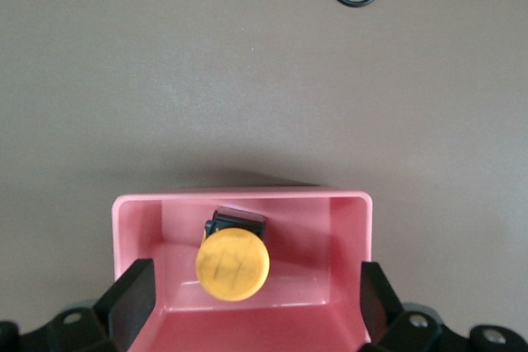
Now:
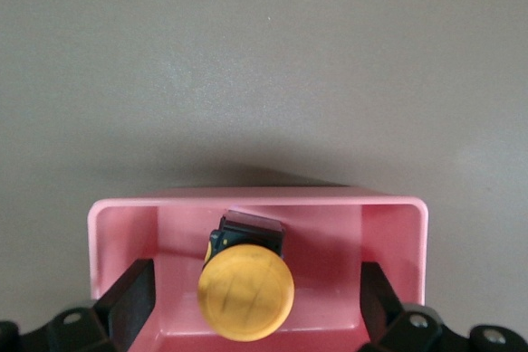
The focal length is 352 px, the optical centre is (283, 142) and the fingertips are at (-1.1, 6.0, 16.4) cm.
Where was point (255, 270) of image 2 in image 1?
[239, 246]
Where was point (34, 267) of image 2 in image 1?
[60, 256]
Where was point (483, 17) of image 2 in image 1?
[428, 46]
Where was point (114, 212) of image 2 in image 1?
[131, 205]
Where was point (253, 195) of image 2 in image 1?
[239, 191]
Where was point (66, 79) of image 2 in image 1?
[86, 99]
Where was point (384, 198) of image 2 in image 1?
[341, 192]
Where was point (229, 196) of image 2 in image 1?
[220, 192]
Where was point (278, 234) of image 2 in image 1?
[260, 224]
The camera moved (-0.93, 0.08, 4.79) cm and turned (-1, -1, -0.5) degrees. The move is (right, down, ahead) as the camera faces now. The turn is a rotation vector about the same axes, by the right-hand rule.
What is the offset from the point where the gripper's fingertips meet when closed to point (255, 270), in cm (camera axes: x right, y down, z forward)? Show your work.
Same point in image 1: (239, 246)
Lens distortion: small
Without the rotation = (239, 246) rotated by (1, 1, 0.5) degrees = (245, 239)
Parallax in y = 239 - 270 = -31 px
Pixels from centre = 239 - 142 = 97 px
Depth = (focal length * move down - pixels from centre * move ahead) / parallax = (352 * 0.08 - 97 * 4.79) / (-31) = (28.16 - 464.63) / (-31) = -436.47 / (-31) = 14.1 cm
Right of the camera = (x - centre x) * depth / focal length = (255 - 283) * 14.1 / 352 = -1.1 cm
Down from the camera = (y - centre y) * depth / focal length = (270 - 142) * 14.1 / 352 = 5.1 cm
From the fingertips = (right, down, depth) - fingertips = (-1.1, 5.1, 14.1) - (-1.1, 6.0, 16.4) = (0.0, -0.9, -2.3) cm
Would closing now pinch that exact spot? maybe
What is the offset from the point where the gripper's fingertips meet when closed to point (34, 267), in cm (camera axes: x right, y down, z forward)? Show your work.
Same point in image 1: (60, 256)
Lens distortion: small
Without the rotation = (60, 256) rotated by (1, 1, 0.5) degrees = (69, 246)
Parallax in x = 69 - 34 = 35 px
Pixels from centre = 69 - 283 = -214 px
Depth = (focal length * move right - pixels from centre * move ahead) / parallax = (352 * (-0.93) - (-214) * 4.79) / 35 = (-327.36 - (-1025.06)) / 35 = 697.7 / 35 = 19.9 cm
Right of the camera ~ -14.3 cm
Down from the camera ~ 7.1 cm
From the fingertips = (right, down, depth) - fingertips = (-14.3, 7.1, 19.9) - (-1.1, 6.0, 16.4) = (-13.2, 1.1, 3.5) cm
Would closing now pinch that exact spot? no
